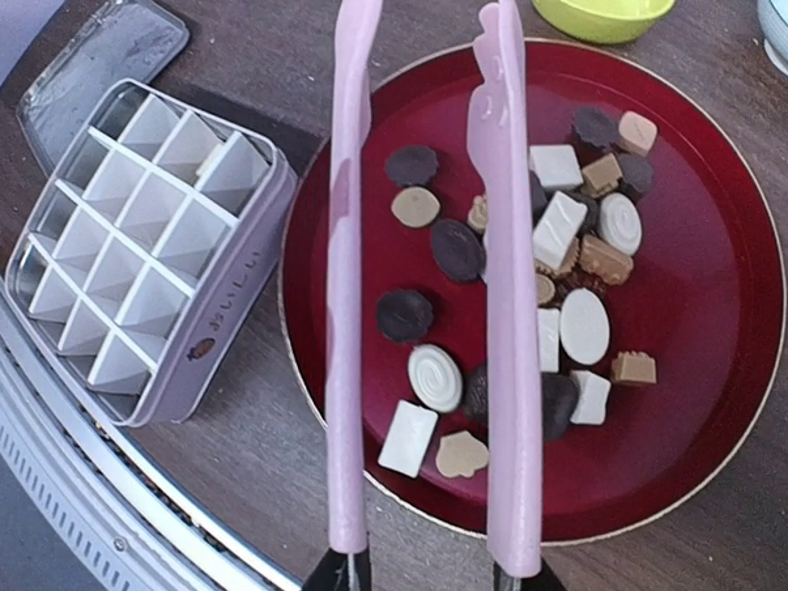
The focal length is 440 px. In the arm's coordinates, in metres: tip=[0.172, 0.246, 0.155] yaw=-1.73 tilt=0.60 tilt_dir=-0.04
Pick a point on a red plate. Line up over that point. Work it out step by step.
Red plate: at (701, 301)
Spot straight below the gripper: (452, 462)
Offset right in the image ≈ 0.156 m
Offset up in the image ≈ 0.082 m
Image right, in the arm's axes = (cos(yaw), sin(yaw)) = (cos(-1.73), sin(-1.73)) = (-0.159, -0.987)
Image up, in the arm's axes = (-sin(yaw), cos(yaw)) = (0.987, -0.159)
Move = offset right · image right + offset up · image up = 0.156 · (-0.159, -0.987) + 0.082 · (0.987, -0.159) = (0.056, -0.167) m
New position = tip + move = (0.172, 0.246) + (0.056, -0.167) = (0.228, 0.079) m
Length of the move = √(0.056² + (-0.167)²) = 0.176 m
Lined up to begin with (within 0.02 m)? 0.176 ≥ 0.02, so no
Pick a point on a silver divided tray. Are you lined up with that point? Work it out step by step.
Silver divided tray: at (144, 347)
Spot straight below the gripper: (452, 462)
Offset right in the image ≈ -0.170 m
Offset up in the image ≈ 0.060 m
Image right, in the arm's axes = (cos(yaw), sin(yaw)) = (cos(-1.73), sin(-1.73)) = (-0.159, -0.987)
Image up, in the arm's axes = (-sin(yaw), cos(yaw)) = (0.987, -0.159)
Move = offset right · image right + offset up · image up = -0.170 · (-0.159, -0.987) + 0.060 · (0.987, -0.159) = (0.086, 0.158) m
New position = tip + move = (0.172, 0.246) + (0.086, 0.158) = (0.258, 0.404) m
Length of the move = √(0.086² + 0.158²) = 0.180 m
Lined up (within 0.02 m)? 0.180 ≥ 0.02, so no
